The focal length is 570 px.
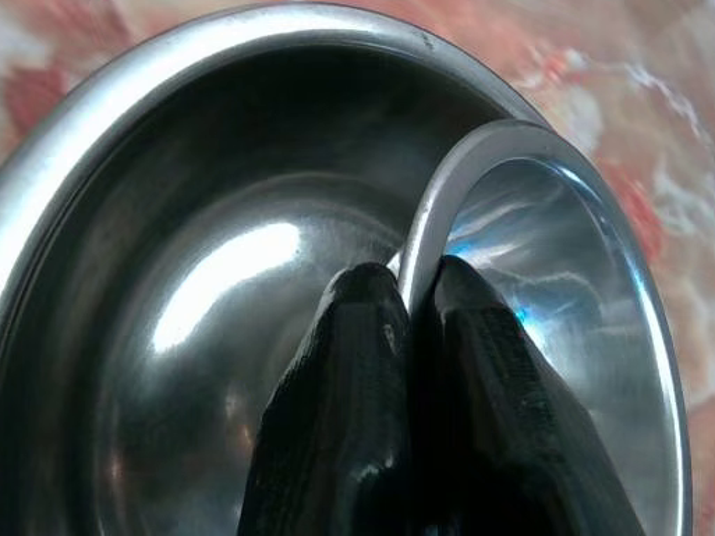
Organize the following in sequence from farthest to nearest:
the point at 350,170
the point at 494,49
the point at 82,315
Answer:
the point at 494,49
the point at 350,170
the point at 82,315

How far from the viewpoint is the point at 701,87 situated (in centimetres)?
33.7

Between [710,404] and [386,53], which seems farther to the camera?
[710,404]

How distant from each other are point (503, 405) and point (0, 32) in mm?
135

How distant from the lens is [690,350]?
0.249 metres

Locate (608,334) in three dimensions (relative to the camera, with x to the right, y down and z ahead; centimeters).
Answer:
(7.3, 1.9, 16.5)

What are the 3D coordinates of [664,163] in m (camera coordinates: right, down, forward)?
(0.154, -0.053, 0.282)

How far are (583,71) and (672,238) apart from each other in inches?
3.53

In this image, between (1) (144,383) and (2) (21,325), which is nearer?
(2) (21,325)

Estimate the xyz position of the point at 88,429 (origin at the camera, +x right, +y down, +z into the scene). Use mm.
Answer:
(-56, 33, 118)

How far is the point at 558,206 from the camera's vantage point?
14.6cm

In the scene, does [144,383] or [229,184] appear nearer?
[144,383]

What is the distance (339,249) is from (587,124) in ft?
0.509

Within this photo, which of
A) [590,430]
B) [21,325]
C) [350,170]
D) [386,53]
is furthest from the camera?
[350,170]

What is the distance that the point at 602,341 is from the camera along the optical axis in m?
0.165

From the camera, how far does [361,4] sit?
192mm

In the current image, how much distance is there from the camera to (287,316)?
0.145 metres

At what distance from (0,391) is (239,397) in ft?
0.176

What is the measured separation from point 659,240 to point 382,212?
164 mm

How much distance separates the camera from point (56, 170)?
102 mm

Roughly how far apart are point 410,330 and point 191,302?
0.072 metres

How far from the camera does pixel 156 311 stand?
12.9 centimetres

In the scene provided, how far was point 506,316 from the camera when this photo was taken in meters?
0.075
